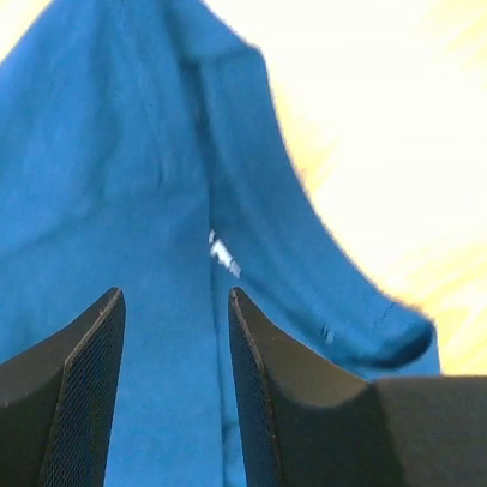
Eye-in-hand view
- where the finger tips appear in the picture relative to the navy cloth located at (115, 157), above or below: below
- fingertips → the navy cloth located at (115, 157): 5.6 cm
